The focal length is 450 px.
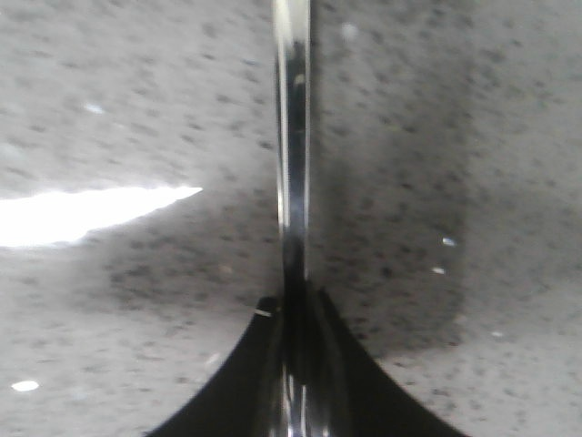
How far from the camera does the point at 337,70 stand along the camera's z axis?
0.355 ft

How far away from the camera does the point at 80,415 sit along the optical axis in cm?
12.8

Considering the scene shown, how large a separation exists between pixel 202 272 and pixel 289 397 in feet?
0.146

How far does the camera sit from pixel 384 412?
0.065 meters

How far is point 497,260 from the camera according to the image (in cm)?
12.5

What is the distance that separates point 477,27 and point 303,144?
0.050m

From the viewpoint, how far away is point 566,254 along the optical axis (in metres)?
0.126

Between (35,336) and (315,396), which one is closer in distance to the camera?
(315,396)

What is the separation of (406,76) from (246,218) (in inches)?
2.09

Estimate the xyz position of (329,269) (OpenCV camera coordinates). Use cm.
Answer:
(1.1, 1.7, 12.2)

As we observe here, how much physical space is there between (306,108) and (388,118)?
0.021 metres

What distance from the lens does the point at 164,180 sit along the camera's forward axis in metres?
0.112

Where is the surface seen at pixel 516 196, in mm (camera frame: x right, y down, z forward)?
(61, -3, 120)

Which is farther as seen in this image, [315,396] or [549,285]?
[549,285]

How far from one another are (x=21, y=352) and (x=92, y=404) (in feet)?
0.079

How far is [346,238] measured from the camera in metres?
0.120

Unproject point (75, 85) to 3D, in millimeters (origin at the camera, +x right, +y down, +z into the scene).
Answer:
(-50, -29, 105)

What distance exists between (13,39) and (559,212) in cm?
14.2

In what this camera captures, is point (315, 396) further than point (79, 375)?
No

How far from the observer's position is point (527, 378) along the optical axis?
0.136 meters

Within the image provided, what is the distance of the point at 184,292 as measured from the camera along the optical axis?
121 millimetres
